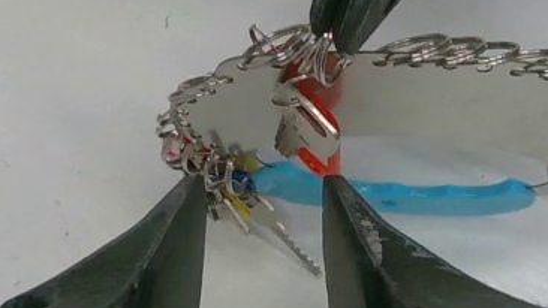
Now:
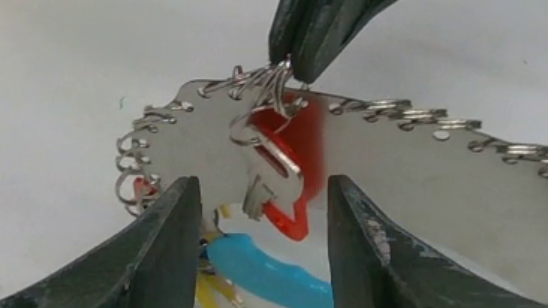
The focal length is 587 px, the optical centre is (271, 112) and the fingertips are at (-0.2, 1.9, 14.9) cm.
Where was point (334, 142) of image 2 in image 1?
[377, 86]
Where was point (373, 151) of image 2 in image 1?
[416, 87]
